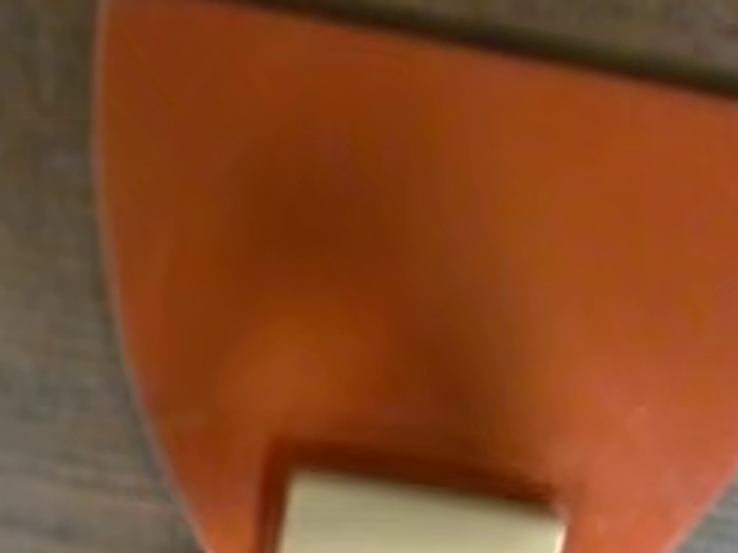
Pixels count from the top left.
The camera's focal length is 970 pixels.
What's the distance from my viewpoint to the spot at (467, 461), in inches?
=> around 4.7 in
Quick check: how far is the spot at (300, 414) from the spot at (413, 273), in inches?
=> around 0.9 in
depth from camera for the spot at (231, 476)
Give it in inches.
=> around 4.6 in
Estimate the distance between the camera and the spot at (204, 494). Give it in inches.
=> around 4.6 in
How far away does the spot at (485, 144) sit from the point where this was shot, in inches?
=> around 4.7 in
